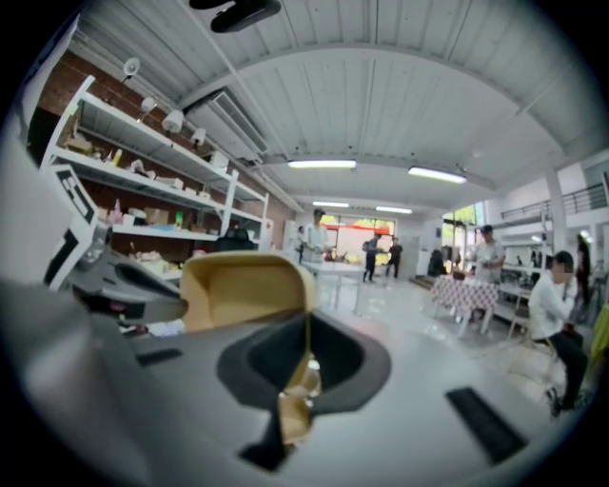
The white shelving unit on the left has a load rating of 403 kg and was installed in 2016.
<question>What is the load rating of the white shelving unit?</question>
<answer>403 kg</answer>
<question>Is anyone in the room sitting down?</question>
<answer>Yes, on the right.</answer>
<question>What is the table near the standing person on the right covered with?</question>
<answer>It is covered with a red and white patterned cloth.</answer>
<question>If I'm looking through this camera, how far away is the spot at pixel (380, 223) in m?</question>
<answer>Approximately 5.28 m.</answer>
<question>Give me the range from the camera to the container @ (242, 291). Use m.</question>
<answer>That's 0.15 m.</answer>
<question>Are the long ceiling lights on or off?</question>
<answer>The long ceiling lights are on.</answer>
